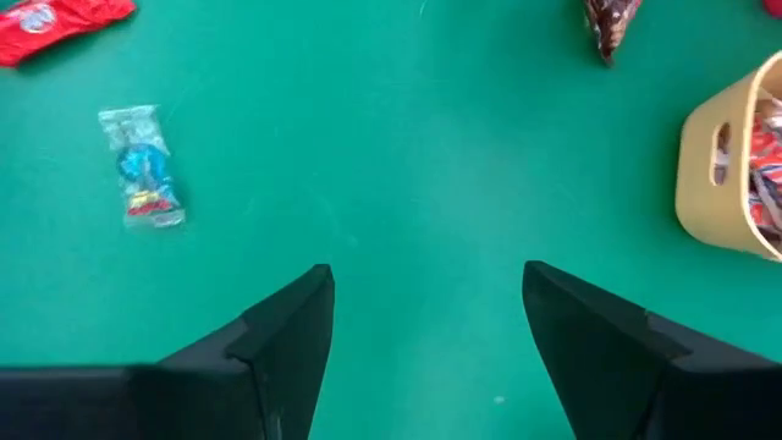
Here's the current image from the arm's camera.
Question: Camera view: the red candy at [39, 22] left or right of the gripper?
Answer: left

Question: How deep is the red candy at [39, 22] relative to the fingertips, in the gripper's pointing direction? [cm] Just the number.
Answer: 16.0

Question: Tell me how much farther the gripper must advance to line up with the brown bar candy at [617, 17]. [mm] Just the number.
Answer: 163

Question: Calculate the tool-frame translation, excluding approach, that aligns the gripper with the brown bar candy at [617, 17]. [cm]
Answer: right by 12.4 and up by 8.6

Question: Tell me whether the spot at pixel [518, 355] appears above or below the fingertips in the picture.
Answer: below

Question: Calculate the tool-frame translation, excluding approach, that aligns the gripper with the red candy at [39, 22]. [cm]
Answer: left by 21.5 and up by 8.3

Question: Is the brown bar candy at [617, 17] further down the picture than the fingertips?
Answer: no

